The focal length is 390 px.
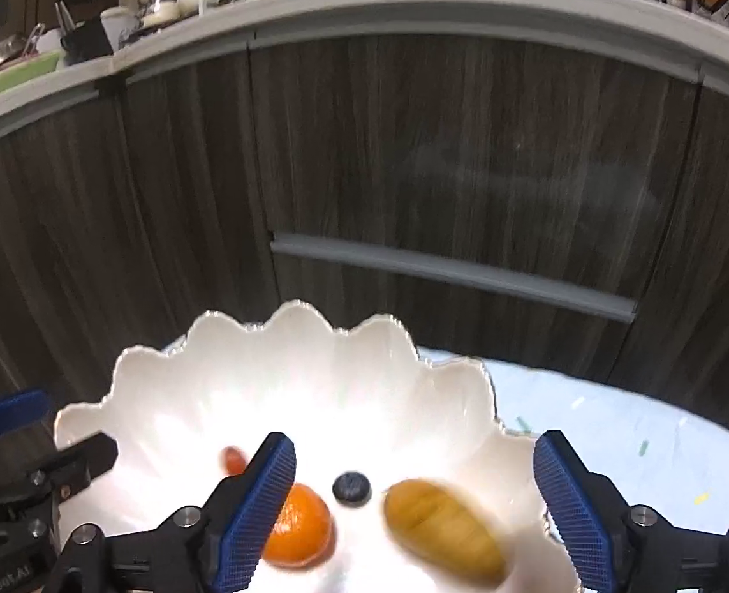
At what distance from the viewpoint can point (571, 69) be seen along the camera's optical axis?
33.9 cm

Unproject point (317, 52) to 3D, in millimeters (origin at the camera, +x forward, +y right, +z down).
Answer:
(451, -72, -326)

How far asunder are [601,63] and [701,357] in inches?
17.41

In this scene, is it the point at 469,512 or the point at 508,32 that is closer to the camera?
the point at 469,512

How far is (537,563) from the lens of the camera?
126mm

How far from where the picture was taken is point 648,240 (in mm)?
395

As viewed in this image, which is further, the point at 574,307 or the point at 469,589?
the point at 574,307

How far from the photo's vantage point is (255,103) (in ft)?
1.735

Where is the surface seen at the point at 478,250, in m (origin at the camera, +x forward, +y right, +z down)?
(0.515, 0.154, -0.064)

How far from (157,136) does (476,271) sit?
635mm

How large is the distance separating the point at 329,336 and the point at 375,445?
0.075 m

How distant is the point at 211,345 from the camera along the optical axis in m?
0.249

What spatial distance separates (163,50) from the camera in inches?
20.21

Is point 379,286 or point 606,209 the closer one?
point 606,209

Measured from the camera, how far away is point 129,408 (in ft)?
0.704

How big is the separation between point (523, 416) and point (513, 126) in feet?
1.089

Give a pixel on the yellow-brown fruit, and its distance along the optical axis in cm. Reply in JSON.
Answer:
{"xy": [444, 533], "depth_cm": 13.9}

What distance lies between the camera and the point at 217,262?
75.1 centimetres
